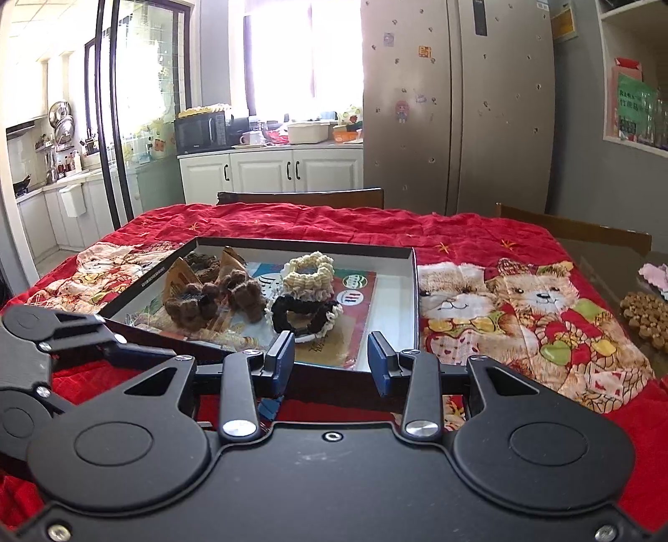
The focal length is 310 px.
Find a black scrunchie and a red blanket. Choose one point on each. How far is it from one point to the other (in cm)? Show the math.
Black scrunchie: at (286, 303), depth ~ 29.6 cm
Red blanket: at (511, 249), depth ~ 45.2 cm
Offset in the image plane ~ 34.5 cm
Depth offset = 45.2 - 29.6 = 15.6 cm
Straight-line distance = sqrt(offset in the image plane**2 + depth offset**2) = sqrt(34.5**2 + 15.6**2) = 37.9 cm
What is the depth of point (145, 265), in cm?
45.0
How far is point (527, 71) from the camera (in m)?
0.98
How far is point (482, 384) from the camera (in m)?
0.07
